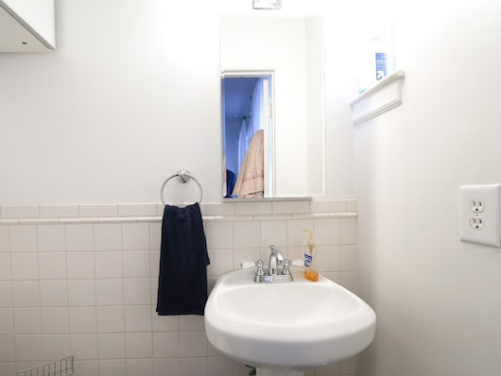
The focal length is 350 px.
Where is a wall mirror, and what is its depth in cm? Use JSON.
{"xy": [272, 106], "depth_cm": 122.7}
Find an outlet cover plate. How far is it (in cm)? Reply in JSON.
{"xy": [485, 215], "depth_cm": 75.7}
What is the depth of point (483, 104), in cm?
76.6
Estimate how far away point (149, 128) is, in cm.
126.8
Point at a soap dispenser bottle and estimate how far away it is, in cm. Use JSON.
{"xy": [310, 258], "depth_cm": 120.3}
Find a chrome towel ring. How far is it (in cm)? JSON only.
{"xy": [183, 179], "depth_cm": 126.3}
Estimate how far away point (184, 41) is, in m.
1.254
